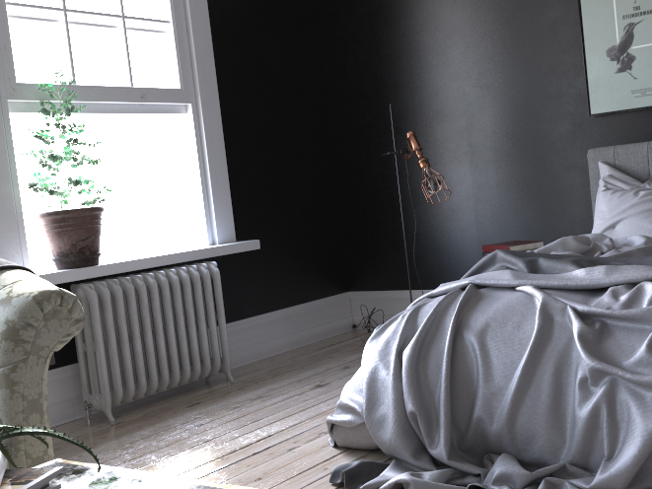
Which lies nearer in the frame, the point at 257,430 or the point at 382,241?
the point at 257,430

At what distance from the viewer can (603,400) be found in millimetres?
3121

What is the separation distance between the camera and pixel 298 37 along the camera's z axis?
23.6ft

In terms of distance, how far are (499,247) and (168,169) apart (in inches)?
97.5

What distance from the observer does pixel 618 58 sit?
576 centimetres

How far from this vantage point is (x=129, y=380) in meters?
5.28

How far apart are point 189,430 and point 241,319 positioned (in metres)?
1.81

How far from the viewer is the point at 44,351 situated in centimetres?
339

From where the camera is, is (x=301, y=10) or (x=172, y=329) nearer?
(x=172, y=329)

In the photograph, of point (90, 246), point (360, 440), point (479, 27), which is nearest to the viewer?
point (360, 440)

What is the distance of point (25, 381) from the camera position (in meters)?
3.33

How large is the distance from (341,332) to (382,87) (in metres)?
2.06

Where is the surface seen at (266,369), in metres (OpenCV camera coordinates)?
(-0.41, 0.88, 6.23)

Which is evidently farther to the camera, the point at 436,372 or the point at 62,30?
the point at 62,30

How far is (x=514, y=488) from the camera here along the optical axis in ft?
10.5

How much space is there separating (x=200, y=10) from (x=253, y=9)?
0.71 m

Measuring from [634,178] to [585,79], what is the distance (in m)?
0.79

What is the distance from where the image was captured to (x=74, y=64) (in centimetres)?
545

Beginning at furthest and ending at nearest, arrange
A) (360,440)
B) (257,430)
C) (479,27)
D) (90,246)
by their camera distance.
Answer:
(479,27) > (90,246) > (257,430) > (360,440)

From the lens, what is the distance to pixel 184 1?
612 cm

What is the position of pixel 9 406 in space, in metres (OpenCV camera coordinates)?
(-1.15, 0.59, 3.30)

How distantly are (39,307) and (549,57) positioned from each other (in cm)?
413

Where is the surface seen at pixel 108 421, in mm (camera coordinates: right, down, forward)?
(-1262, 1035, 5228)
